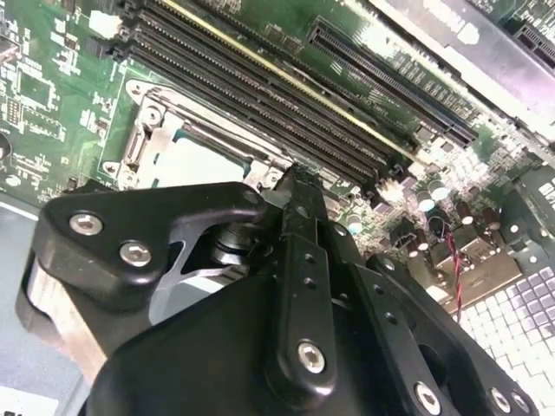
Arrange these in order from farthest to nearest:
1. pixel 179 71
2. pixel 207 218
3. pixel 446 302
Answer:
pixel 446 302, pixel 179 71, pixel 207 218

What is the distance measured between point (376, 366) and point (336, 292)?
0.029m

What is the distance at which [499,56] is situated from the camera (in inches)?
3.11

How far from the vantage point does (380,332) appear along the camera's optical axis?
2.95 inches

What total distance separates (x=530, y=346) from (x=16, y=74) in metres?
0.278

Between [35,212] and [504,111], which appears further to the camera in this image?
[35,212]

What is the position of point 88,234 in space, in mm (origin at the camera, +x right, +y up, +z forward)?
(-37, -6, 67)

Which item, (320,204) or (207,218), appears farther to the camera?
(320,204)

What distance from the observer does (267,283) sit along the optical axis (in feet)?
0.278

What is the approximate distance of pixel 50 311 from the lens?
7.1 centimetres

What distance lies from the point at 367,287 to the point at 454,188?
0.416 feet

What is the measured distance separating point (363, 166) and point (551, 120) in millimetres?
94

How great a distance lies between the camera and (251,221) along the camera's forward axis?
106 millimetres

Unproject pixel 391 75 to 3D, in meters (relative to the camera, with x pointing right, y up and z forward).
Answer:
(0.048, 0.055, 0.143)

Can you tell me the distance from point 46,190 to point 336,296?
0.205 meters

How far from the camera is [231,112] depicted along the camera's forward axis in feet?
0.547

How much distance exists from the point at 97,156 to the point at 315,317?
174 mm

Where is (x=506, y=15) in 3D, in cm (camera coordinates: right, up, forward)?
(8.9, 7.4, 13.2)

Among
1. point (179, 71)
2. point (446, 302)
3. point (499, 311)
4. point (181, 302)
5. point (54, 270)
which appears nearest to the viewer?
point (54, 270)

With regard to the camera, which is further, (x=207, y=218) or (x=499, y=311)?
(x=499, y=311)

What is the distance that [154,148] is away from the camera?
180 millimetres

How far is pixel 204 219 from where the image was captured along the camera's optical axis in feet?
0.304

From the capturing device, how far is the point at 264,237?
0.366 feet
